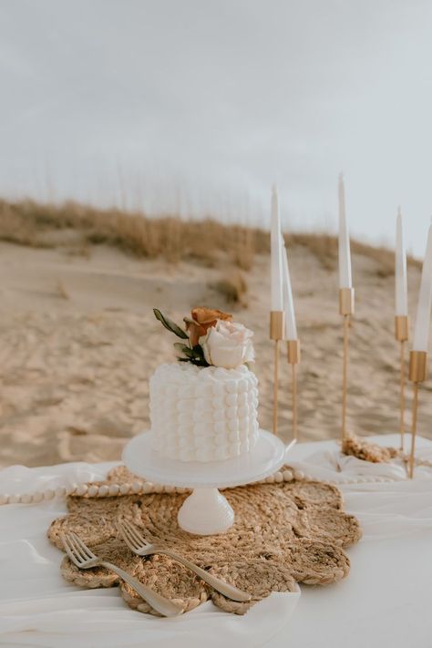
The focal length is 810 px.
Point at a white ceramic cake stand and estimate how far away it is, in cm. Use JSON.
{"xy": [205, 478], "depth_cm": 96.5}
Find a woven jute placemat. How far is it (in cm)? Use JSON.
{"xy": [236, 554], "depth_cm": 99.0}
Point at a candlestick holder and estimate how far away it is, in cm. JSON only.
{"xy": [346, 324], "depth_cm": 135.8}
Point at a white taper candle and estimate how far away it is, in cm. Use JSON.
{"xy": [275, 254], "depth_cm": 127.2}
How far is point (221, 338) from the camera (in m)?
1.011
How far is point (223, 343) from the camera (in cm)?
101.6
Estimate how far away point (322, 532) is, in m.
1.051
